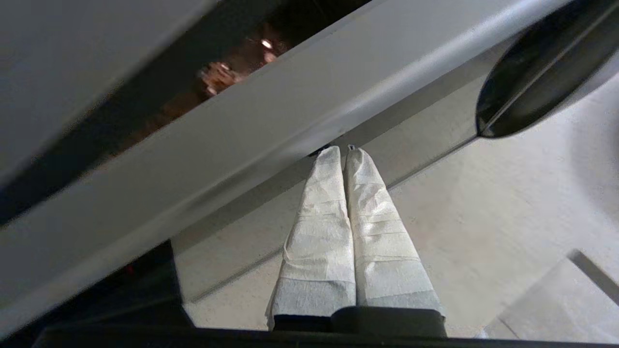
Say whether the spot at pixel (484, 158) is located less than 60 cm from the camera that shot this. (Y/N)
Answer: Y
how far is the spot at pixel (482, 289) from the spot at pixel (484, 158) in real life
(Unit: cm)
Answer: about 14.5 cm
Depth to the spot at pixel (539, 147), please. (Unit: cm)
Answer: about 35.0 cm
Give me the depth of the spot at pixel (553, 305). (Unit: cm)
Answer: about 31.8 cm
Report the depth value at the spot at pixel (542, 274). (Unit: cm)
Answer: about 32.3 cm
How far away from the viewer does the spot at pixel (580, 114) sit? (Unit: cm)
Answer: about 35.1 cm
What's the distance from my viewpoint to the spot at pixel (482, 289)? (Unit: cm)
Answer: about 32.8 cm
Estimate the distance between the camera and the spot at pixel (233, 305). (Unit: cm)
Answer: about 36.3 cm
